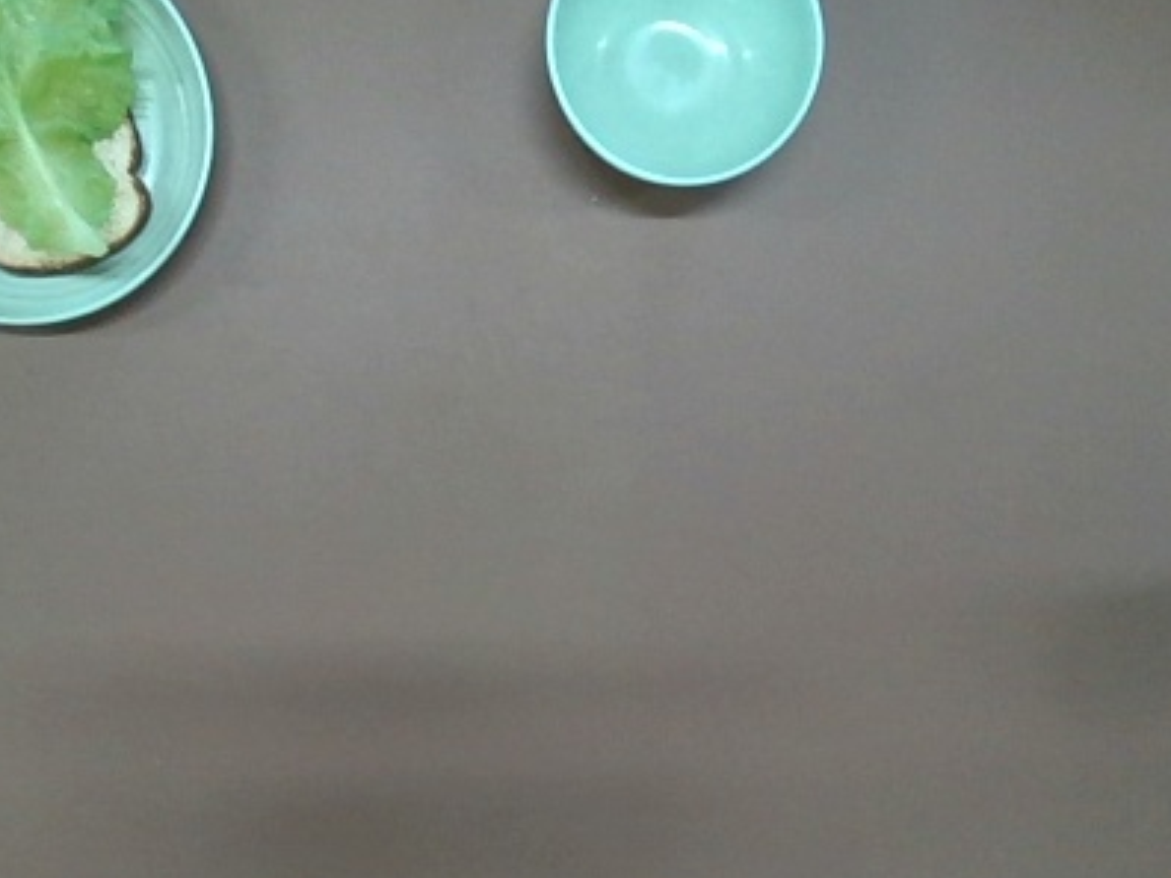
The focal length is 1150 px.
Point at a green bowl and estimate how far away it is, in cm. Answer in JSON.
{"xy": [681, 19], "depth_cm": 58.2}
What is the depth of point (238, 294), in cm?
60.9
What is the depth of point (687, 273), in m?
0.617
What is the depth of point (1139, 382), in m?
0.634
